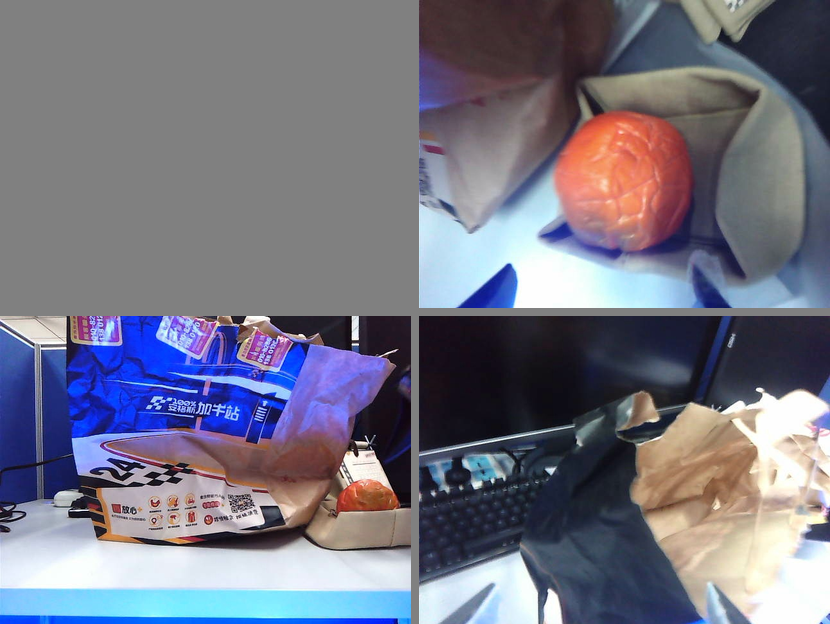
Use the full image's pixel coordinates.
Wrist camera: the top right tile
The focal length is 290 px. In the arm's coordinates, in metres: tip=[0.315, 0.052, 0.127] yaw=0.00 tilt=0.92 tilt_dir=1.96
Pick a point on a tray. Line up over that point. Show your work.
Tray: at (765, 173)
Spot straight below the gripper: (664, 256)
Offset right in the image ≈ 0.050 m
Offset up in the image ≈ 0.041 m
Image right, in the arm's axes = (cos(yaw), sin(yaw)) = (cos(0.00), sin(0.00)) = (1.000, 0.000)
Image up, in the arm's axes = (-sin(yaw), cos(yaw)) = (0.000, 1.000)
Move = offset right × image right + offset up × image up = 0.050 × (1.000, 0.000) + 0.041 × (0.000, 1.000) = (0.050, 0.041) m
Target = tip + move = (0.315, 0.052) + (0.050, 0.041) = (0.365, 0.093) m
Distance to move = √(0.050² + 0.041²) = 0.065 m
Lined up before moving (within 0.02 m)? 0.065 ≥ 0.02, so no
